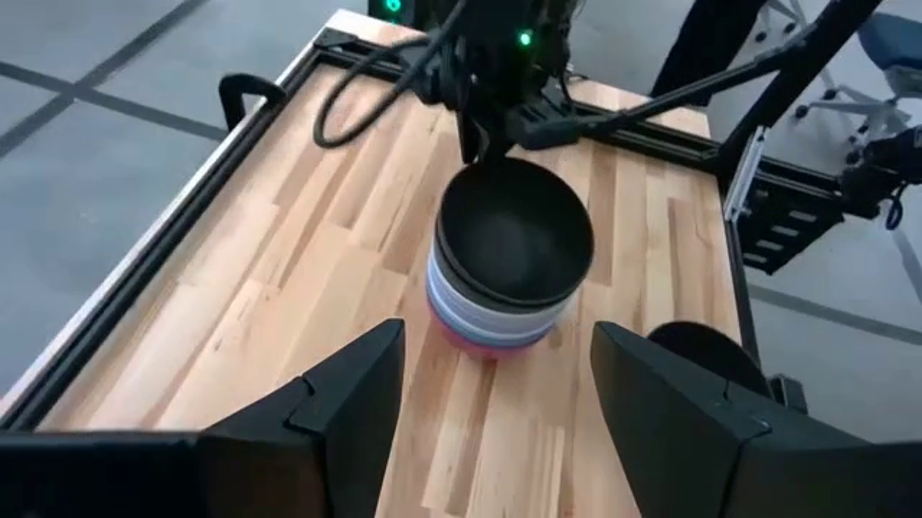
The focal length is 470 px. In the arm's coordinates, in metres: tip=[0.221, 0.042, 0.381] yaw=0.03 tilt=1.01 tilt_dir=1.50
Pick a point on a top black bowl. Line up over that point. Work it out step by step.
Top black bowl: pixel (513, 228)
Where the gripper would land: below the image
Offset right in the image ≈ 0.066 m
Offset up in the image ≈ 0.229 m
Image right, in the arm's axes = (cos(yaw), sin(yaw)) = (cos(0.03), sin(0.03)) = (1.000, 0.030)
Image up, in the arm's axes = (-sin(yaw), cos(yaw)) = (-0.030, 1.000)
Move = offset right × image right + offset up × image up = 0.066 × (1.000, 0.030) + 0.229 × (-0.030, 1.000) = (0.059, 0.231) m
New position = tip + move = (0.221, 0.042) + (0.059, 0.231) = (0.280, 0.273) m
Length of the move = √(0.059² + 0.231²) = 0.238 m
Lined up to begin with (within 0.02 m)? 0.238 ≥ 0.02, so no
